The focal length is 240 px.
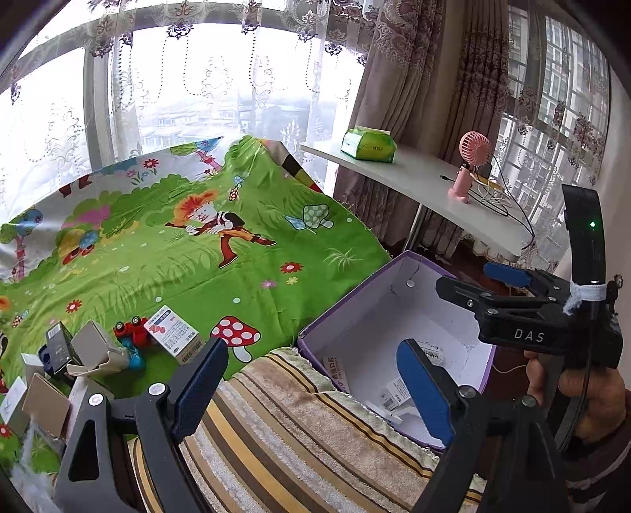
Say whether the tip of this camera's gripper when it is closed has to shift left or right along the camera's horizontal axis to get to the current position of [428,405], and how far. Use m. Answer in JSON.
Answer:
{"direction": "right", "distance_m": 0.044}

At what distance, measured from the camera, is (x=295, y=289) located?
35.6 cm

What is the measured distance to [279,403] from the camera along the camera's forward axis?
0.586ft

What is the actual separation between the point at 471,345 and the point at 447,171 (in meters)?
0.657

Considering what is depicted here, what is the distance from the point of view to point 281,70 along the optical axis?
59.4cm

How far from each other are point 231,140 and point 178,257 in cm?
38.3

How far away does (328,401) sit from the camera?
192 mm

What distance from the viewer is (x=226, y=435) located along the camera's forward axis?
0.480ft

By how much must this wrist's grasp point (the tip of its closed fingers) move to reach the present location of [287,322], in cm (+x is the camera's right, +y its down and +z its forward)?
(-3.1, 3.0, 18.2)

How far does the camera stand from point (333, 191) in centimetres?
106.5

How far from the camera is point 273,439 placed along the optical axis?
0.147 m

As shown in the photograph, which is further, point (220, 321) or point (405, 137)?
point (405, 137)

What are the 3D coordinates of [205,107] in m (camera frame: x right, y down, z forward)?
(-0.314, -0.492, 0.550)

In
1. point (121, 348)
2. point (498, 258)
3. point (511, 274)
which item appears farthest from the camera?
point (498, 258)

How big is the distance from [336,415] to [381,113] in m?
1.028

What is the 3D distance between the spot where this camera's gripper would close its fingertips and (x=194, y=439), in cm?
13.2

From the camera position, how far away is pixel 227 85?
1.805 ft

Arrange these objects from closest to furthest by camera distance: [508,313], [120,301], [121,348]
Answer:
[508,313]
[121,348]
[120,301]

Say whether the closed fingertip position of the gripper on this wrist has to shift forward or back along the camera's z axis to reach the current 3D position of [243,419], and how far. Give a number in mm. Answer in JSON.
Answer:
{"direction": "forward", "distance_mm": 31}

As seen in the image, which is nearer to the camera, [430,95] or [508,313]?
[508,313]

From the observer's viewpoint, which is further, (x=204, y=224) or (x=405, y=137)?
(x=405, y=137)

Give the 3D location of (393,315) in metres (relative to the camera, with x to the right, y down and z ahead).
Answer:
(0.170, 0.087, 0.479)

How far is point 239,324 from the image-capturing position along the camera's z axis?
0.997ft

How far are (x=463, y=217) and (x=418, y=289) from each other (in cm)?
18.5

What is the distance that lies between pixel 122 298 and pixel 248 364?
9.39 inches

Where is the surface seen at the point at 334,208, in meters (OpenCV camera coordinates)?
(0.045, -0.129, 0.469)

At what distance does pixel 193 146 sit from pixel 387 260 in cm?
61.4
